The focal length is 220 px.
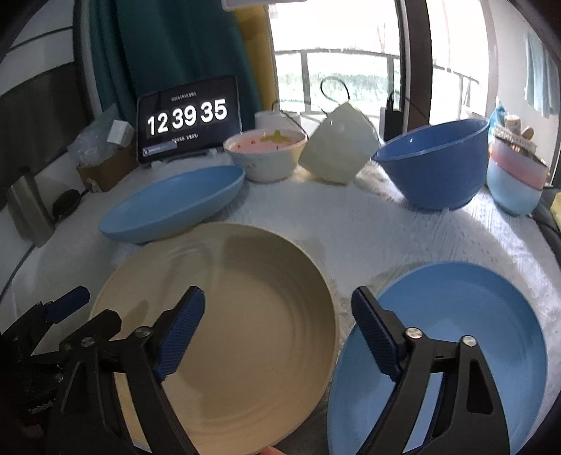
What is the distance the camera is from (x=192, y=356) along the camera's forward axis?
0.418 ft

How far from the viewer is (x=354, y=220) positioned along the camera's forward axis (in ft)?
0.743

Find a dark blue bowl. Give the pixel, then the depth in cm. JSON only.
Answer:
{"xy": [434, 160], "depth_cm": 14.7}

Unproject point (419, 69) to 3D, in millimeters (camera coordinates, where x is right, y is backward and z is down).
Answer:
(347, -328, -389)

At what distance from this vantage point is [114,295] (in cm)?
14.8

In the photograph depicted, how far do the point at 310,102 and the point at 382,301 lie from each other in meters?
1.986

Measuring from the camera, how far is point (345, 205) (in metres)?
0.248

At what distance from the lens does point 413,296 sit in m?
0.127

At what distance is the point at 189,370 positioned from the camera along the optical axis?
119 mm

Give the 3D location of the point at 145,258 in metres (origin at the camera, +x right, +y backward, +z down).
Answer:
(-0.127, -0.180, 0.029)

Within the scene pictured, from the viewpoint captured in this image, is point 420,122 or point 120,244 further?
point 420,122

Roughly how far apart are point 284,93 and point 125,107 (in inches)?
63.12

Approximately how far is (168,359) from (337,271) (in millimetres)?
146

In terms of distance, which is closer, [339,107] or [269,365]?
[269,365]

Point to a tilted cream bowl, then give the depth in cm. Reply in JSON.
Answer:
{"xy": [338, 143], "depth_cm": 22.7}

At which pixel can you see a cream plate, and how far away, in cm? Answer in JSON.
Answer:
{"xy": [252, 314], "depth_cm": 15.4}

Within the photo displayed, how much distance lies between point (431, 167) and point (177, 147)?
0.453m

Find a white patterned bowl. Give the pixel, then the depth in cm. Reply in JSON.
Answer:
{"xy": [266, 153], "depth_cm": 25.2}

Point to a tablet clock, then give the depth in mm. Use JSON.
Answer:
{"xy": [187, 119], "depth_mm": 396}

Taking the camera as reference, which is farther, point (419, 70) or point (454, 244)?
point (419, 70)

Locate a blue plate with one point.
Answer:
(461, 303)

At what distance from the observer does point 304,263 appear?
0.158 meters

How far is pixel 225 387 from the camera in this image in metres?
0.110
